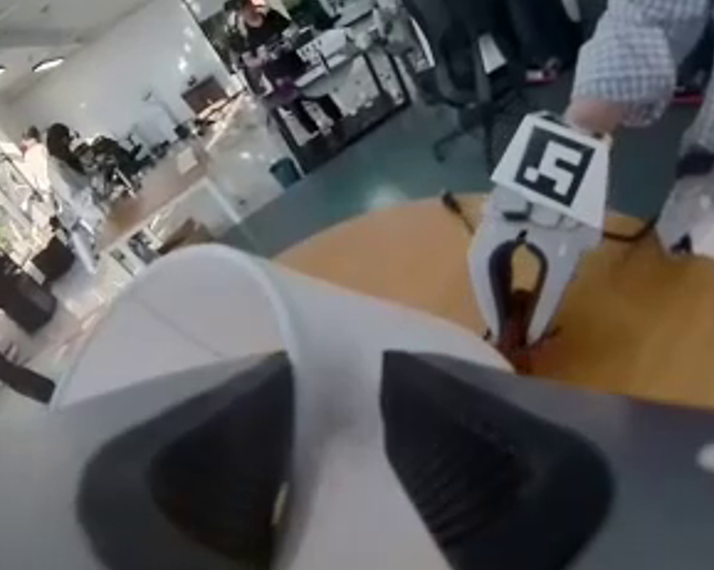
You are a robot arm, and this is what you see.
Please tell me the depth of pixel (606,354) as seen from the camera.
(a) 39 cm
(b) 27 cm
a
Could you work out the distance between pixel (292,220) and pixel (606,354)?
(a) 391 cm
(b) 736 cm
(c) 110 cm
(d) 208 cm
d
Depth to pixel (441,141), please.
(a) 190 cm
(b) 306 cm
a
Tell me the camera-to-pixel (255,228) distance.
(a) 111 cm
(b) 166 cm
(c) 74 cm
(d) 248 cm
d
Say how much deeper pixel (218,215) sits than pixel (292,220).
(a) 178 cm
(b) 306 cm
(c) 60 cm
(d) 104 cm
c
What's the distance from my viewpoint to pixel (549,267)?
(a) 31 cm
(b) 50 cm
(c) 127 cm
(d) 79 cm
a
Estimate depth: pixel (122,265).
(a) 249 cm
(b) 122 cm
a
